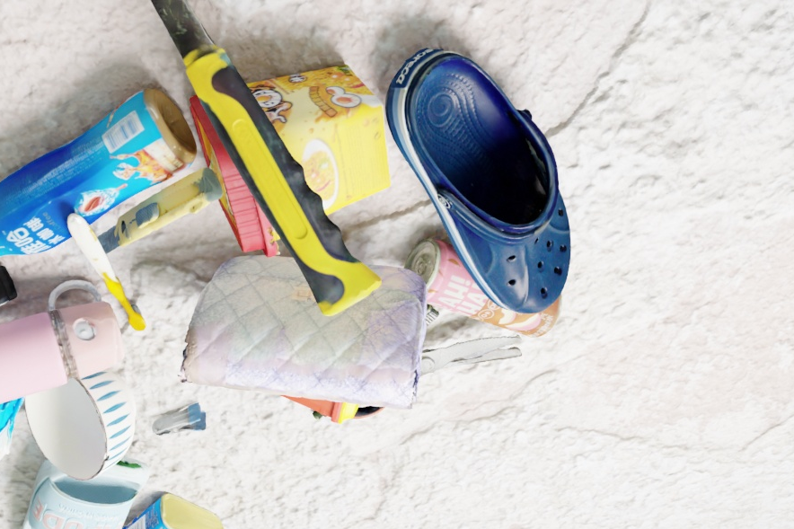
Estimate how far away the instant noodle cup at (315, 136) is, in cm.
61.5
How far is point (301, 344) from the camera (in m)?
0.66
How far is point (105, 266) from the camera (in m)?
0.68
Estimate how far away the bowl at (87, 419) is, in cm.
78.4
